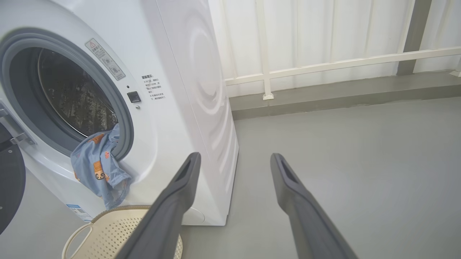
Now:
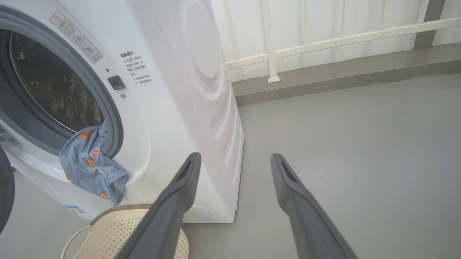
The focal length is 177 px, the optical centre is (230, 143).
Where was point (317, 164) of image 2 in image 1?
[303, 176]
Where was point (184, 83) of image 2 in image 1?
[189, 100]
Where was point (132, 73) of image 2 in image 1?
[149, 91]
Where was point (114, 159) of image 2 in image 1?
[121, 161]
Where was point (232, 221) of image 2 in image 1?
[224, 224]
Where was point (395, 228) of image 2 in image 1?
[368, 234]
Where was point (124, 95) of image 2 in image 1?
[139, 107]
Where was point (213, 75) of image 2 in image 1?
[213, 92]
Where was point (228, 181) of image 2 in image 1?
[221, 186]
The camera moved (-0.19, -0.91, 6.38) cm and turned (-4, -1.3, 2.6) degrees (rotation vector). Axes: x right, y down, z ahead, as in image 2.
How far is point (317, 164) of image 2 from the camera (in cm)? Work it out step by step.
Match in image 1: (303, 176)
Lens distortion: small
With the camera's turn undone = (303, 176) rotated by (4, 1.3, -2.6) degrees = (308, 160)
Parallax in x = 308 − 317 = -9 px, too small to triangulate
Estimated depth ≈ 63.2 cm
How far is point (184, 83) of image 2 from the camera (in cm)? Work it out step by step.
Match in image 1: (189, 100)
Lens distortion: small
With the camera's turn undone = (189, 100) rotated by (4, 1.3, -2.6) degrees = (190, 89)
Parallax in x = 190 − 184 = 6 px, too small to triangulate
Estimated depth ≈ 31.9 cm
